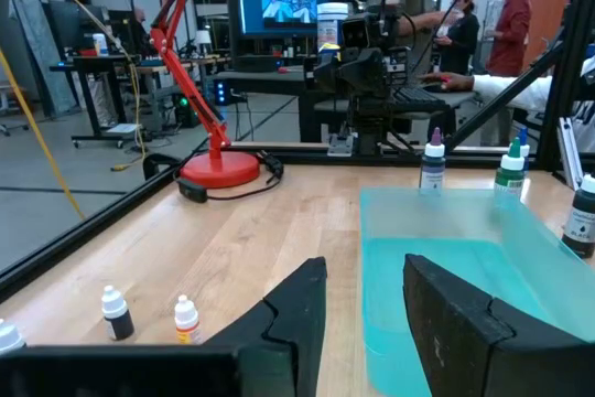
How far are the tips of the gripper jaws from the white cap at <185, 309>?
I estimate 220 mm.
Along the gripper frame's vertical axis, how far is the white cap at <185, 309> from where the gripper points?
Move the gripper 119 mm down.
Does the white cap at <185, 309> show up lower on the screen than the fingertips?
Yes.
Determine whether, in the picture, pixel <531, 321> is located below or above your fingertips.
Pixel <531, 321> appears below the fingertips in the picture.
